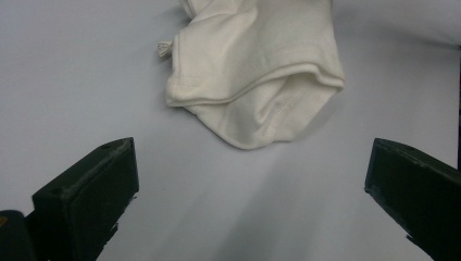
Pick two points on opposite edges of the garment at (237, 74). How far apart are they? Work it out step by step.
Physical size ≈ 12.1 cm
Opposite edges: (171, 74), (344, 74)
Size in the image = 344 − 171 = 173 px
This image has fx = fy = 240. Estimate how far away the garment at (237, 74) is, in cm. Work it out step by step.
Depth = focal length × physical size ÷ size in the image = 240 × 12.1 ÷ 173 = 16.8 cm
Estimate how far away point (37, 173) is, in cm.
13.5
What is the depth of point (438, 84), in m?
0.25
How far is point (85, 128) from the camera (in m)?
0.16
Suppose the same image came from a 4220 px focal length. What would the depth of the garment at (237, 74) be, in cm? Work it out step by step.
Depth = focal length × physical size ÷ size in the image = 4220 × 12.1 ÷ 173 = 295.2 cm
